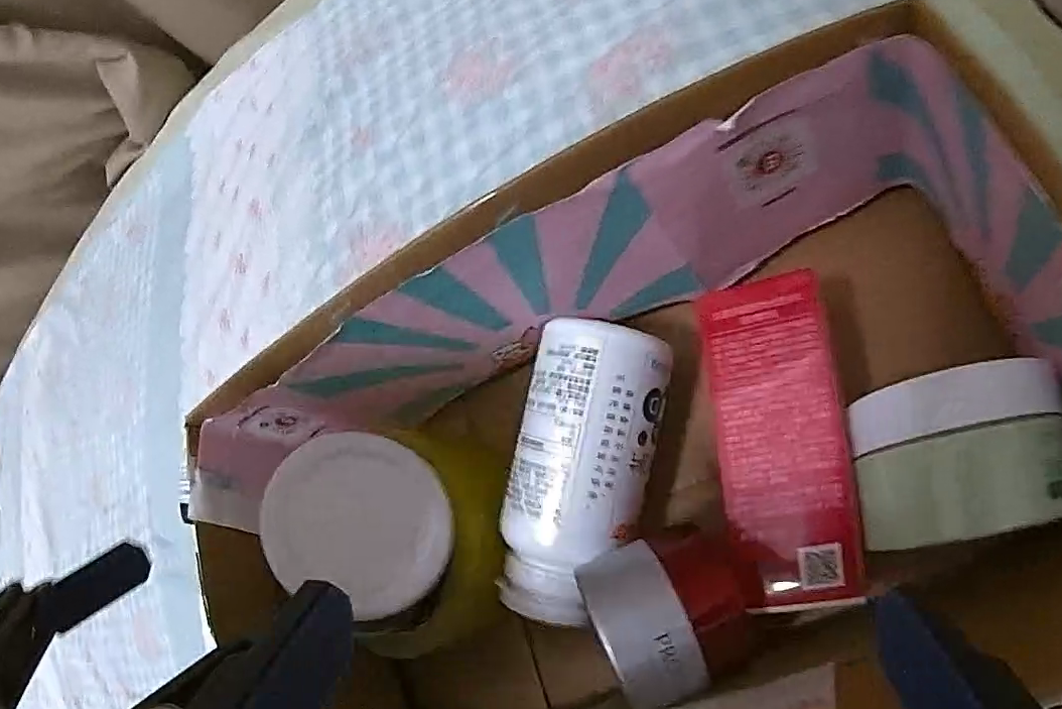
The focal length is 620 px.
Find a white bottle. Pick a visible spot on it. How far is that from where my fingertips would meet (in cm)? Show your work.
Where the fingertips would meet: at (617, 584), depth ≈ 12.9 cm
White bottle: at (584, 450), depth ≈ 20.3 cm
Forward = object depth - fingertip depth = 20.3 - 12.9 = 7.4 cm
Right of the fingertips ≈ -1.0 cm
Down from the fingertips ≈ -2.5 cm
Straight-line distance = sqrt(forward^2 + right^2 + down^2) = sqrt(7.4^2 + (-1.0)^2 + (-2.5)^2) = 7.9 cm
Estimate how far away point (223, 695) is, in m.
0.07
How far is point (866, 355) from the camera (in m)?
0.21
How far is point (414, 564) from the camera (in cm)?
19.5
